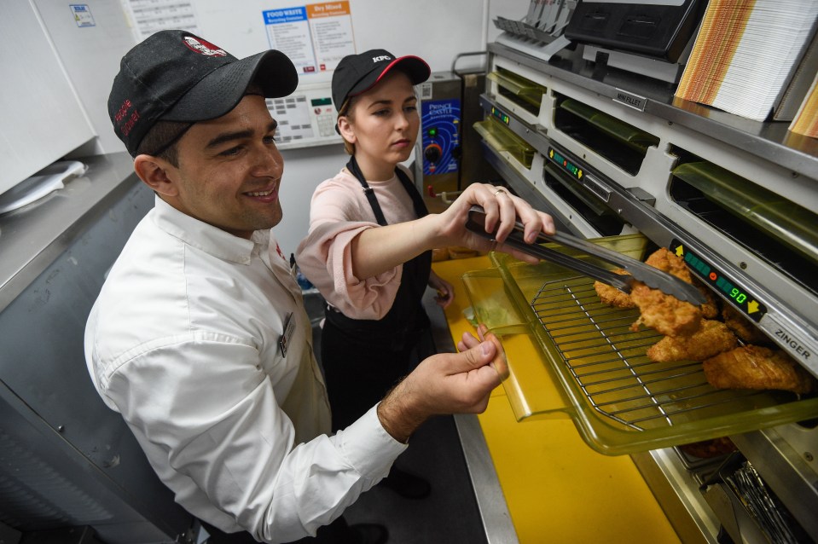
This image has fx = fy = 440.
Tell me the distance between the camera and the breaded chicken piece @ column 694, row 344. approx. 21.0 in
